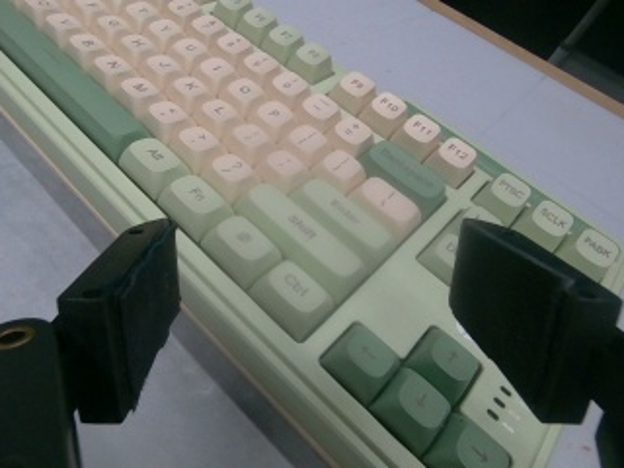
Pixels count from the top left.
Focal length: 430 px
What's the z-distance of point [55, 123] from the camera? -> Around 156 millimeters.
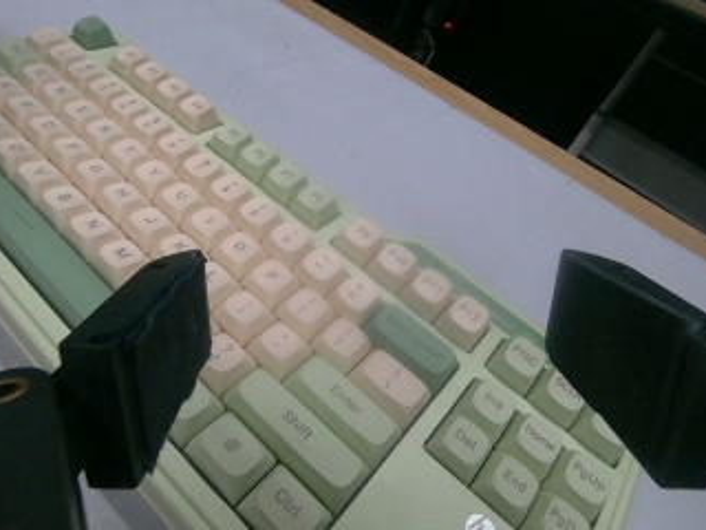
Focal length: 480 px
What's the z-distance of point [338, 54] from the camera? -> Around 442 millimeters.
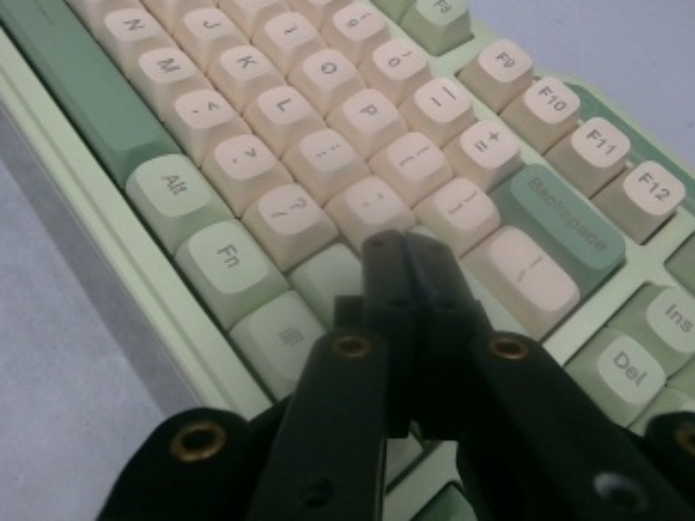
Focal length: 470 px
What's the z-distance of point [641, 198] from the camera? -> Around 125 millimeters.
